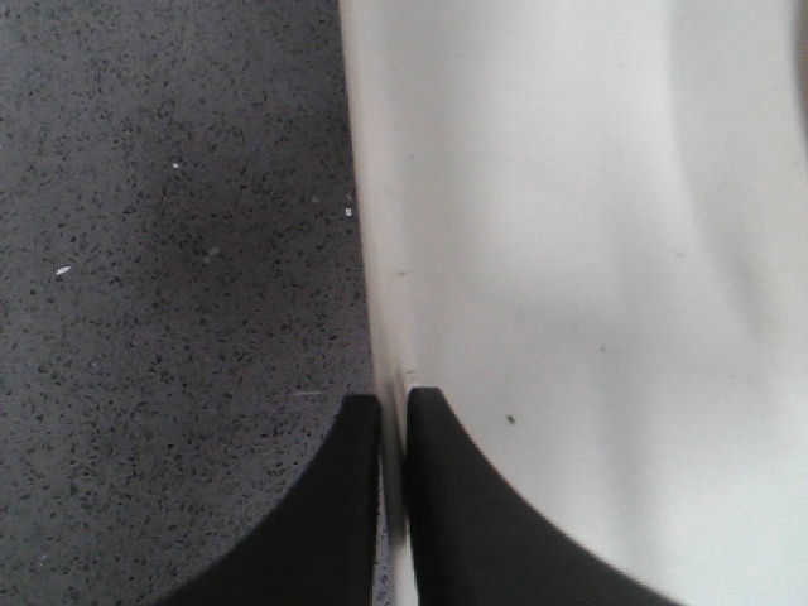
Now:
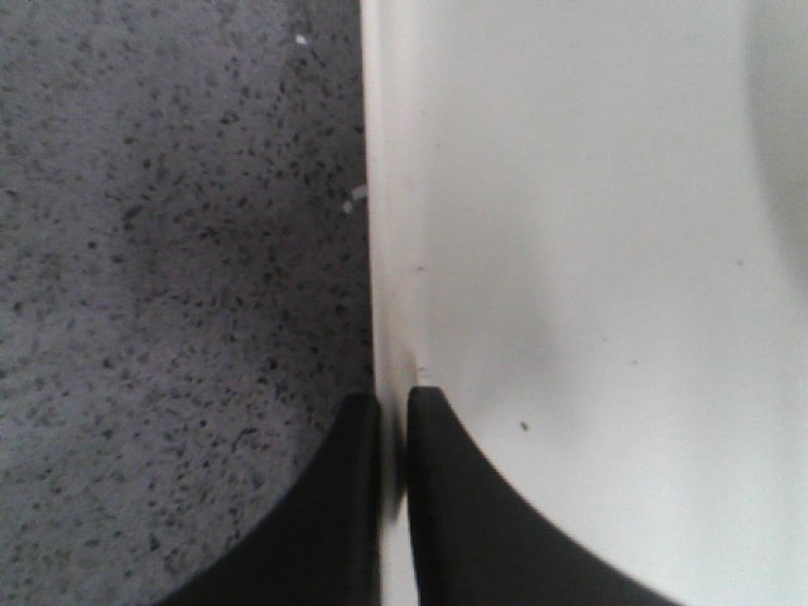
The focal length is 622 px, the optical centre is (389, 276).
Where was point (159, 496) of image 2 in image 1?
[77, 457]
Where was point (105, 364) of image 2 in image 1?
[38, 371]
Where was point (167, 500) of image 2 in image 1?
[83, 459]
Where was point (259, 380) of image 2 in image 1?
[149, 371]
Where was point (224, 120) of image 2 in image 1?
[126, 212]
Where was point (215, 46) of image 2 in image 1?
[120, 169]
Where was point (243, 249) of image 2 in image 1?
[138, 289]
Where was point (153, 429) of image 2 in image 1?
[73, 411]
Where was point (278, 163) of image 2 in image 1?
[162, 236]
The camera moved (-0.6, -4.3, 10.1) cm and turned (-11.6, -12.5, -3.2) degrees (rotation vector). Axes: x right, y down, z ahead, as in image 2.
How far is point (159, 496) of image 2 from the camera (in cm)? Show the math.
Match in image 1: (77, 457)
Lens distortion: small
Without the rotation = (77, 457) rotated by (11.6, 12.5, 3.2) degrees = (235, 305)
Shift in y = 305 − 496 = -191 px
Pixels from centre = 305 − 276 = 29 px
Depth = (focal length × move down − pixels from centre × move ahead) ÷ shift = (622 × (-4.3) − 29 × 10.1) ÷ (-191) = (-2674.6 − 292.9) ÷ (-191) = -2967.5 ÷ (-191) = 15.5 cm
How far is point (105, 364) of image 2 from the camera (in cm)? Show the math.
Match in image 1: (38, 371)
Lens distortion: small
Without the rotation = (38, 371) rotated by (11.6, 12.5, 3.2) degrees = (201, 227)
Shift in y = 227 − 364 = -137 px
Pixels from centre = 227 − 276 = -49 px
Depth = (focal length × move down − pixels from centre × move ahead) ÷ shift = (622 × (-4.3) − (-49) × 10.1) ÷ (-137) = (-2674.6 − (-494.9)) ÷ (-137) = -2179.7 ÷ (-137) = 15.9 cm
